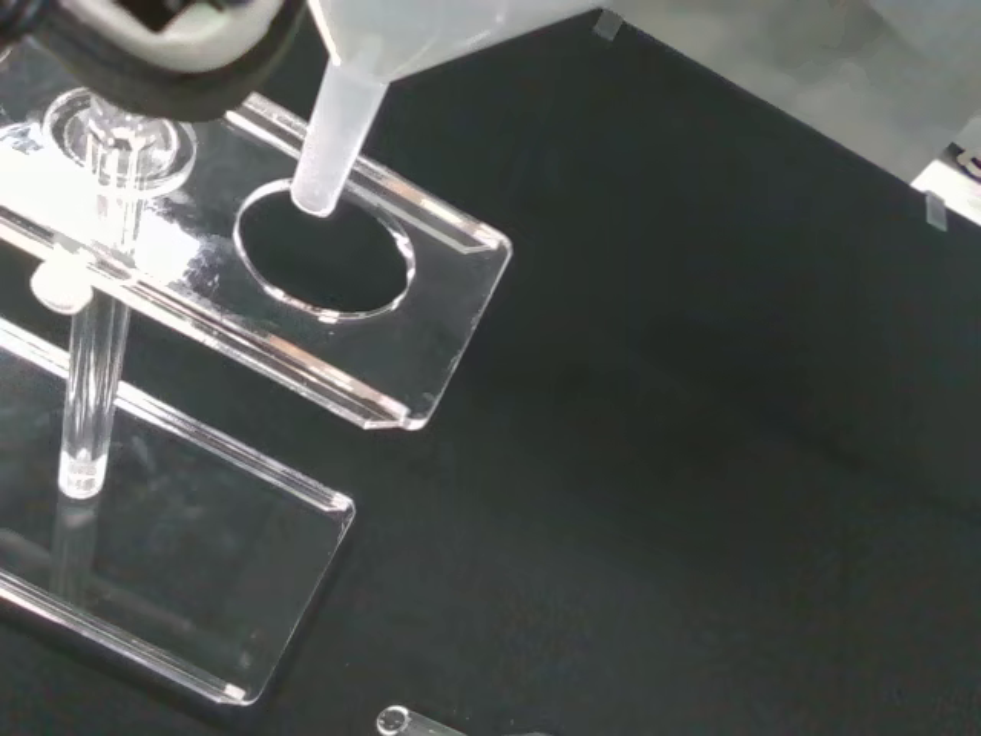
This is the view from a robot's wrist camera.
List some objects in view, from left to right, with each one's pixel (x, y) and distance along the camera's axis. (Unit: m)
- clear glass tube: [120, 147]; 0.220 m
- clear acrylic rack: [144, 531]; 0.368 m

